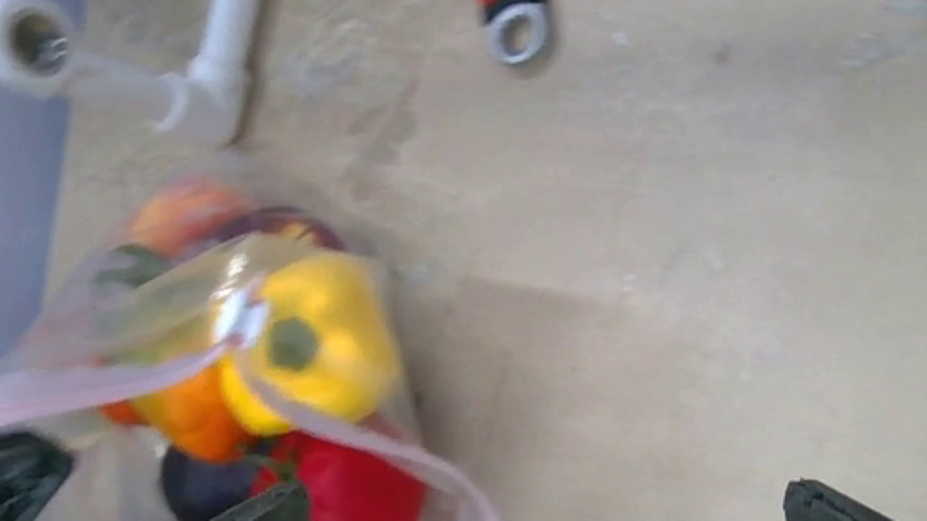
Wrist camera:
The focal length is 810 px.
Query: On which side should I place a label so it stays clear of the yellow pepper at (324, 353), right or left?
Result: Right
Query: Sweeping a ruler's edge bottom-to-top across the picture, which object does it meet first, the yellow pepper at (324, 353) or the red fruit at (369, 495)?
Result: The red fruit
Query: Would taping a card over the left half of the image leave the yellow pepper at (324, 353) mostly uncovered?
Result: No
